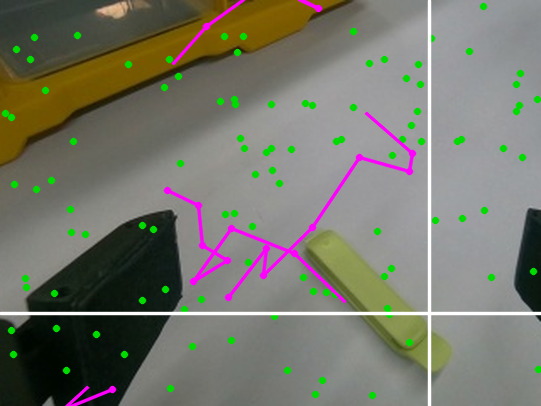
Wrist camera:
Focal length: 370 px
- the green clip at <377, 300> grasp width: 15mm
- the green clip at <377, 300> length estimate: 67mm
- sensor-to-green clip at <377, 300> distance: 135mm
